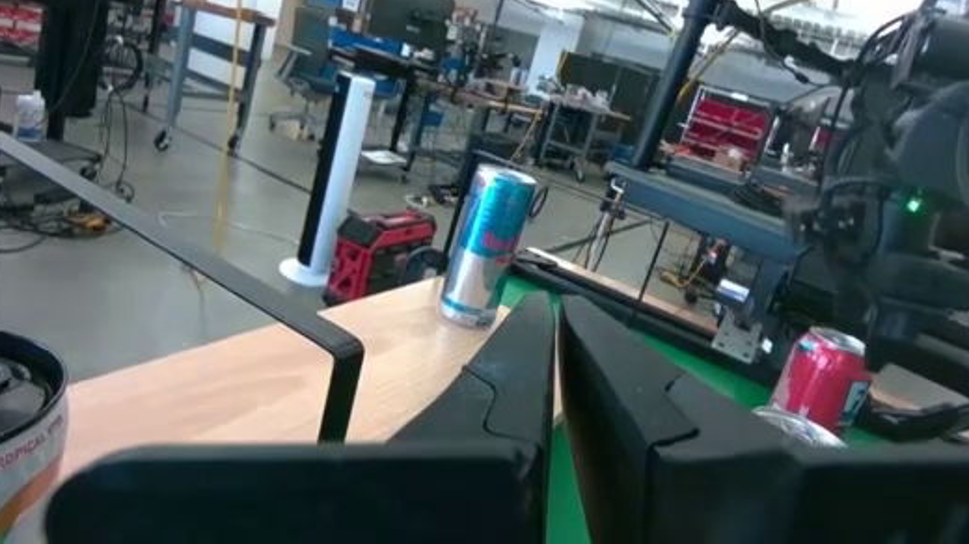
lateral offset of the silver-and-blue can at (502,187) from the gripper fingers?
1.1 centimetres to the left
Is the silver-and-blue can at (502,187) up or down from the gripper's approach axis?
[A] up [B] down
[B]
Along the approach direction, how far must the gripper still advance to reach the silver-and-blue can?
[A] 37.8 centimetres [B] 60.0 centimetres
[A]
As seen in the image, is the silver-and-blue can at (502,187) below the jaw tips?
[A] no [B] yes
[A]
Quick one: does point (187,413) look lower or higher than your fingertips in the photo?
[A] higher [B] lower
[B]
